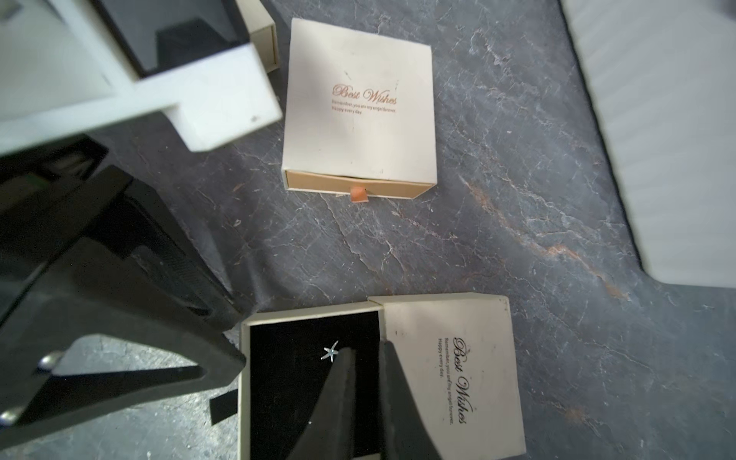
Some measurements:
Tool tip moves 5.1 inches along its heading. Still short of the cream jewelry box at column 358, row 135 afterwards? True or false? False.
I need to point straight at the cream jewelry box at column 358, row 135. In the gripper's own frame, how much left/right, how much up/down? 0.1 inches to the left, then 2.5 inches up.
